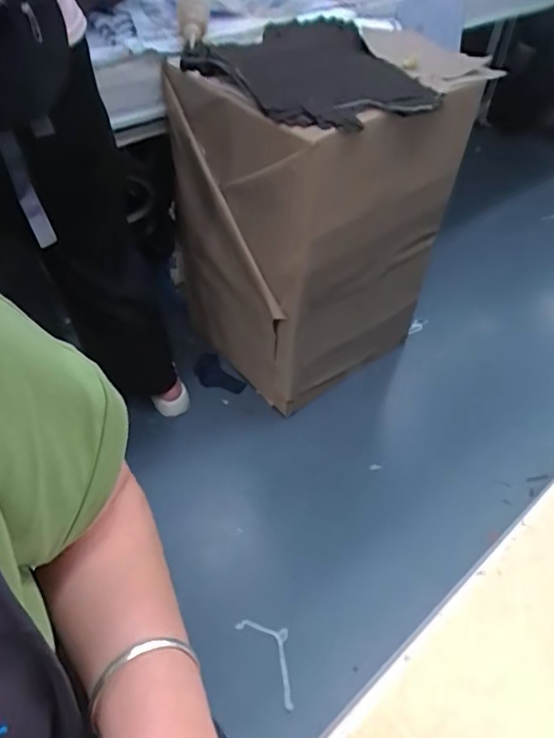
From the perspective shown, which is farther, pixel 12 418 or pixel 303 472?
pixel 303 472

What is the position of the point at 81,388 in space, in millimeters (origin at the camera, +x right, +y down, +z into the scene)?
(-97, 10, 265)

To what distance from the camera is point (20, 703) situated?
0.711 feet

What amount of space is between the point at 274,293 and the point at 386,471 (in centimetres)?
53.5

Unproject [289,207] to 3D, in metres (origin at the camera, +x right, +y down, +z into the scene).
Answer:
(0.022, -0.293, 0.971)

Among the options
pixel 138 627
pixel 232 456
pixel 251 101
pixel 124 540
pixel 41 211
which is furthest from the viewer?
pixel 232 456

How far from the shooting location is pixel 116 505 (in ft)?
1.127

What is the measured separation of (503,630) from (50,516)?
11.32 inches

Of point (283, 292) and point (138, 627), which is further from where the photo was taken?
point (283, 292)

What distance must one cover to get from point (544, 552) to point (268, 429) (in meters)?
1.013

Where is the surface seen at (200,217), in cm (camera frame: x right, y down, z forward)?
(-16.6, -32.7, 115.2)

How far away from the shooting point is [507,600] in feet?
1.183

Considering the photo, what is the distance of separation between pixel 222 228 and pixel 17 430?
932mm

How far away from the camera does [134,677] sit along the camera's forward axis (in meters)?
0.268

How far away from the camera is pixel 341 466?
131.9 cm

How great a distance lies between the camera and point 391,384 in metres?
1.628

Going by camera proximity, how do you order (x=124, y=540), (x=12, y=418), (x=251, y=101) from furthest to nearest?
1. (x=251, y=101)
2. (x=124, y=540)
3. (x=12, y=418)

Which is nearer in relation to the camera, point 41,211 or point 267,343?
point 41,211

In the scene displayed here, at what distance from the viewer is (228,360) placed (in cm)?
142.7

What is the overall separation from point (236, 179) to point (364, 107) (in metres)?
0.269

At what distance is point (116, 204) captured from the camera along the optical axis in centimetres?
88.6

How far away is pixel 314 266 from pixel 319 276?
0.154 feet

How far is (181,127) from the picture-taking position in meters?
1.027
